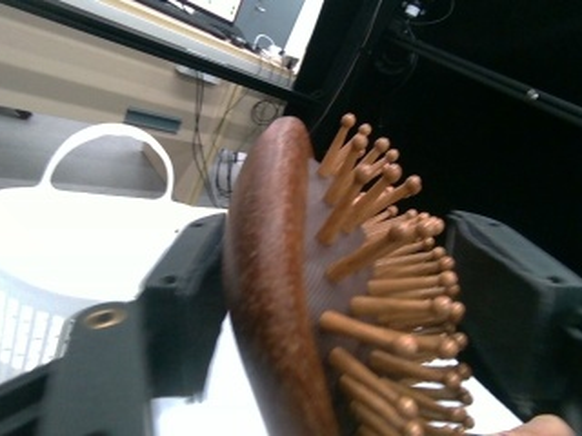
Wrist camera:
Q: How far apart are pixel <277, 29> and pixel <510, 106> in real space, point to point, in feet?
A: 14.4
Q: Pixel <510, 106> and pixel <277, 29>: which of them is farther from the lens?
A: pixel <277, 29>
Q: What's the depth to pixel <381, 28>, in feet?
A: 4.5
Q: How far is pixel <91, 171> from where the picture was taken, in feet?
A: 5.6
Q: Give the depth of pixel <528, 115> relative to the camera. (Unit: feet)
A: 3.6
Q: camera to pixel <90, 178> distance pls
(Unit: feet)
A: 5.4
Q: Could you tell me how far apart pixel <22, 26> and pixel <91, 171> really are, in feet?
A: 2.3
